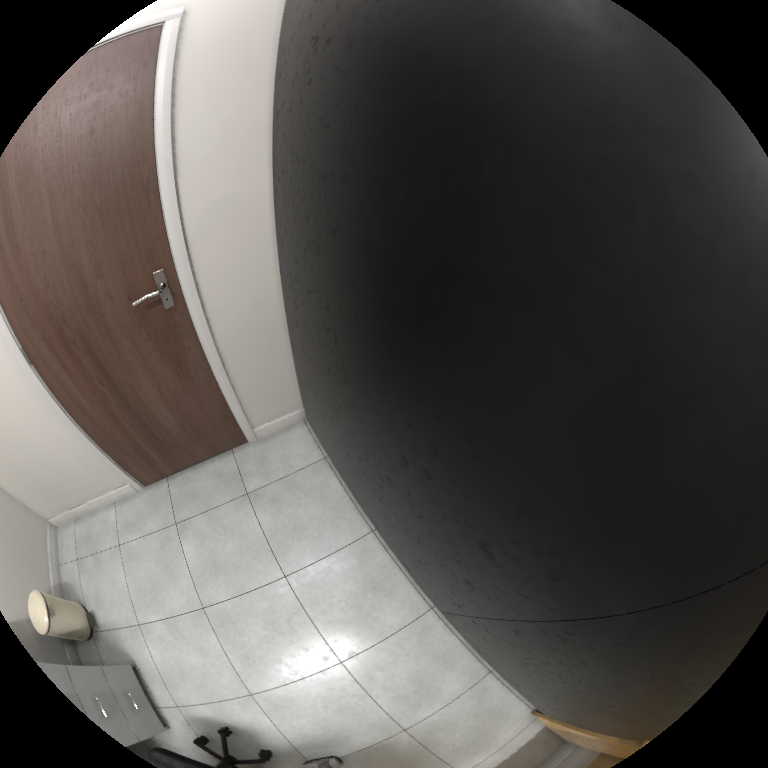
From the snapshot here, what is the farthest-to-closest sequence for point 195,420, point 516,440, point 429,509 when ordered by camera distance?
point 195,420, point 429,509, point 516,440

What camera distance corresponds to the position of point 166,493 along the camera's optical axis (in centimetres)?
109.8

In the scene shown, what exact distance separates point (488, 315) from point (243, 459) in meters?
1.498

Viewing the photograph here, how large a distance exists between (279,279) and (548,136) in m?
1.021

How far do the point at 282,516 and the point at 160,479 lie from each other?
2.751ft

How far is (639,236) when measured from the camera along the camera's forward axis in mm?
106

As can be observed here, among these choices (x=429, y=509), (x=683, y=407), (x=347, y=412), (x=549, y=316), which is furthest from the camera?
(x=347, y=412)

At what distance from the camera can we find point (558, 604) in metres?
0.276

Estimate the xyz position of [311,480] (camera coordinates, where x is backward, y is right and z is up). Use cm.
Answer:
(-131.6, -38.1, -50.7)

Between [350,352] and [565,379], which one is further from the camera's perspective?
[350,352]

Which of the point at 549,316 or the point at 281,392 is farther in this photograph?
the point at 281,392

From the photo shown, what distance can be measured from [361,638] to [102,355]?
156.0 cm

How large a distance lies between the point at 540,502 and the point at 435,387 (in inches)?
8.68

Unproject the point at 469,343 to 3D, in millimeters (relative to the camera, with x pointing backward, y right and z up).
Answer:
(-302, 100, 47)

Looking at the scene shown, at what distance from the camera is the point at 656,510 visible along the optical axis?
0.457 ft

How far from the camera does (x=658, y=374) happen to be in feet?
0.422

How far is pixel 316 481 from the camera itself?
131.5 cm

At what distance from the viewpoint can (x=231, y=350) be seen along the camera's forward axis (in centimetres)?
101.9

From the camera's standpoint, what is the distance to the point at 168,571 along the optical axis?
806mm

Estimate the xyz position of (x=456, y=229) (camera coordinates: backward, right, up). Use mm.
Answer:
(-248, 78, 165)

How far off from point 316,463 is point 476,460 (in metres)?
1.184

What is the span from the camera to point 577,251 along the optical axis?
15.6 cm
